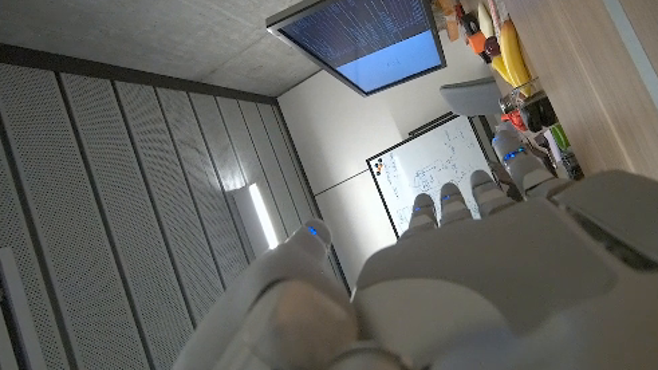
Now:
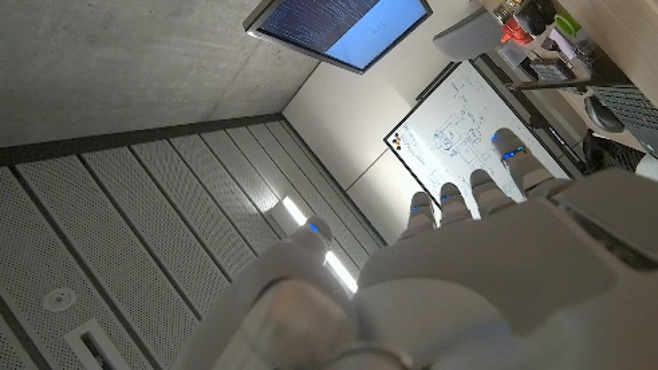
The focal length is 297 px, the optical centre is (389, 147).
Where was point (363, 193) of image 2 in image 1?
[331, 203]
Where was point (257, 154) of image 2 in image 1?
[239, 132]
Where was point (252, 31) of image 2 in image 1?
[273, 29]
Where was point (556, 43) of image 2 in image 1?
[548, 142]
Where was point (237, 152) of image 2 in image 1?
[220, 122]
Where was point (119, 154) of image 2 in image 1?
[99, 86]
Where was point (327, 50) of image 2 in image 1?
[339, 66]
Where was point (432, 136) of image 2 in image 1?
[413, 173]
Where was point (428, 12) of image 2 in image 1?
[442, 64]
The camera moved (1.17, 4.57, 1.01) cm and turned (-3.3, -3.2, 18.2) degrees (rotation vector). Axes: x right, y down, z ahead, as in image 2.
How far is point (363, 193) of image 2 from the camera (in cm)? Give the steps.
In image 1: (331, 203)
Lens distortion: small
With the camera's turn undone = (331, 203) rotated by (3.3, 3.2, -18.2) degrees = (366, 198)
Parallax in y = 198 - 193 = 5 px, too small to triangulate
Estimated depth: about 253.4 cm
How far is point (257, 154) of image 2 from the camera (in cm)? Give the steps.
In image 1: (239, 132)
Lens distortion: small
With the camera's turn undone = (239, 132) rotated by (3.3, 3.2, -18.2) degrees = (259, 160)
Parallax in y = 160 - 154 = 6 px, too small to triangulate
Estimated depth: about 213.6 cm
